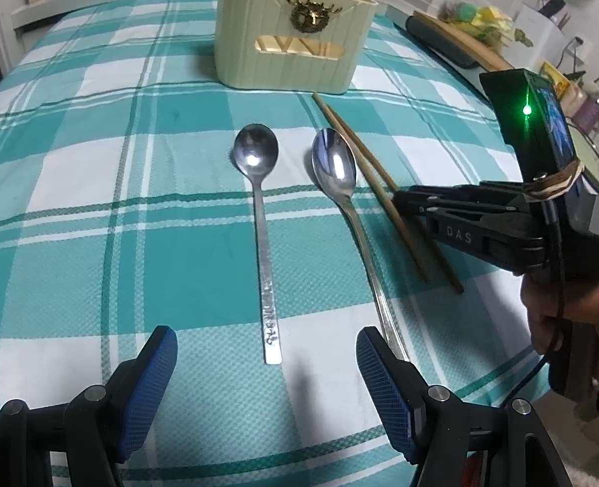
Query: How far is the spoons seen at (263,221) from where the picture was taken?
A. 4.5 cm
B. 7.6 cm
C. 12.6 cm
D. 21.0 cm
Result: D. 21.0 cm
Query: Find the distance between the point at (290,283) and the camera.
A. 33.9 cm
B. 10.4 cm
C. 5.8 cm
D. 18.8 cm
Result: D. 18.8 cm
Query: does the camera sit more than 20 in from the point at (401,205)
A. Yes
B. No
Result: B. No
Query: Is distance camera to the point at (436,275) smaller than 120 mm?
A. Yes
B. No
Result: B. No
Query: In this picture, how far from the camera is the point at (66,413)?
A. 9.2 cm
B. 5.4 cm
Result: B. 5.4 cm
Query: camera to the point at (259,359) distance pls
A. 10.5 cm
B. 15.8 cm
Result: B. 15.8 cm
